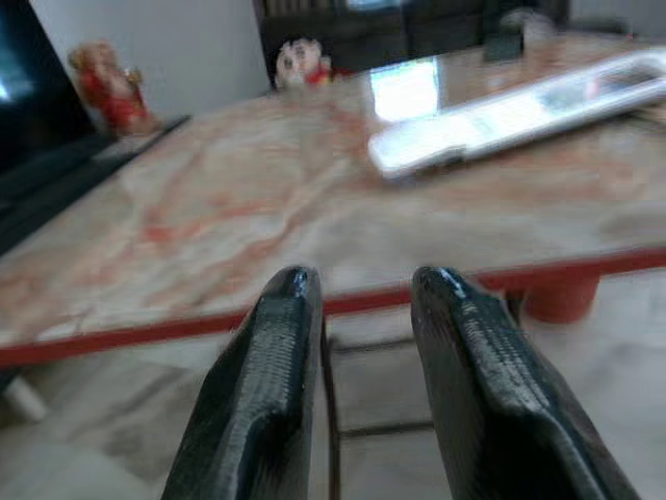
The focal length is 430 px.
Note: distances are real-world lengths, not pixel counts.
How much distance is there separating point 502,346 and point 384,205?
0.984 ft

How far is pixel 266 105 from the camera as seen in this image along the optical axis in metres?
0.907

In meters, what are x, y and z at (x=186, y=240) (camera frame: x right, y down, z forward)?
(-0.136, -0.010, 0.386)

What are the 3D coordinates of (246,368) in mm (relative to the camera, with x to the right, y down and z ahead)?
(-13, 17, 61)

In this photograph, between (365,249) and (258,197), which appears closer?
(365,249)

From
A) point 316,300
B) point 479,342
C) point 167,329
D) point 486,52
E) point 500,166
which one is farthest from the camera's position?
point 486,52

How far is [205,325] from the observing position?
277mm

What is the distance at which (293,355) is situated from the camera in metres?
0.063

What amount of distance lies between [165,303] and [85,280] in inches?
4.23

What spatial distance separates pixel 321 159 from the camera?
50.3 centimetres

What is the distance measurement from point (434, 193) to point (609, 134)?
17.5 cm

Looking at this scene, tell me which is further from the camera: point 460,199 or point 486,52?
point 486,52

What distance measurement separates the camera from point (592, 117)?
37.5cm

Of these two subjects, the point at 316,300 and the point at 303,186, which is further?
the point at 303,186

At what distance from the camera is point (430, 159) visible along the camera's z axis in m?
0.384

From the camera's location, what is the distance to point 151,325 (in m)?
0.284

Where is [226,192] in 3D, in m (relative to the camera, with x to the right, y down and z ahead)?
(-0.123, -0.066, 0.475)

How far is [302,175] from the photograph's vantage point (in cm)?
46.9

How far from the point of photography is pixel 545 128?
1.223 feet

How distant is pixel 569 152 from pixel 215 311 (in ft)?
1.056

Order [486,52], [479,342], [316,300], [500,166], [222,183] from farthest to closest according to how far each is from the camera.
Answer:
1. [486,52]
2. [222,183]
3. [500,166]
4. [316,300]
5. [479,342]

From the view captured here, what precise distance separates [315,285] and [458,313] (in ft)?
0.103

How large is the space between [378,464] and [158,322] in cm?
71.7
